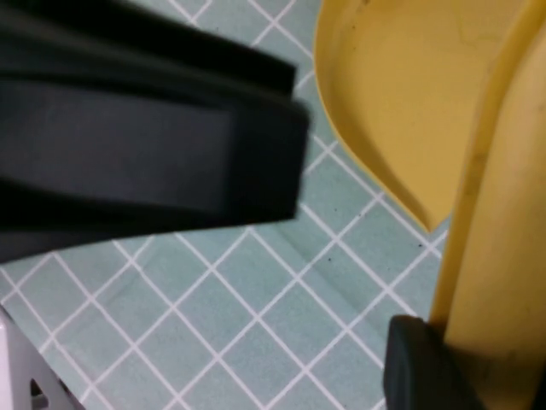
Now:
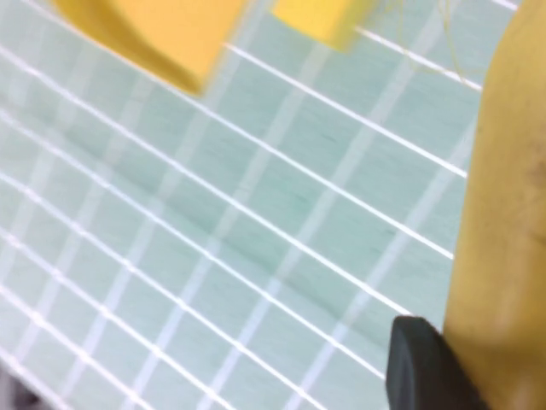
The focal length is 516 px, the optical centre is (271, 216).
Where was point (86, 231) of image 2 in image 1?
[263, 316]
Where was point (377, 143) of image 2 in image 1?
out of view
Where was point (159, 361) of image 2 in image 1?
out of view
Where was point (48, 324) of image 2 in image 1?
[181, 399]
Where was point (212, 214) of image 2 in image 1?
hidden
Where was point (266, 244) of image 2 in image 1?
hidden
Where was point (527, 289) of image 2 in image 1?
out of view
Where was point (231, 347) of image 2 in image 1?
out of view
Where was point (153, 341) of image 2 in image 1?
out of view
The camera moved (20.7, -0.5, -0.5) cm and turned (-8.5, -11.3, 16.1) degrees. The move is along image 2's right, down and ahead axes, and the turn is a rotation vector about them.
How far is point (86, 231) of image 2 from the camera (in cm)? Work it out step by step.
Same point in image 1: (263, 316)
Lens distortion: small
Corrected for the turn = (263, 316) rotated by (8.5, 11.3, -16.1) degrees = (382, 224)
Disparity in x = 382 - 86 = 296 px
Pixels from centre = 382 - 271 = 111 px
Depth = (focal length × move right - pixels from centre × move ahead) / disparity = (516 × 20.7 - 111 × (-0.5)) / 296 = (10681.2 - (-55.5)) / 296 = 10736.7 / 296 = 36.3 cm
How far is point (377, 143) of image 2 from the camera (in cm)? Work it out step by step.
Same point in image 1: out of view, so can't triangulate
Depth ≈ 28.2 cm
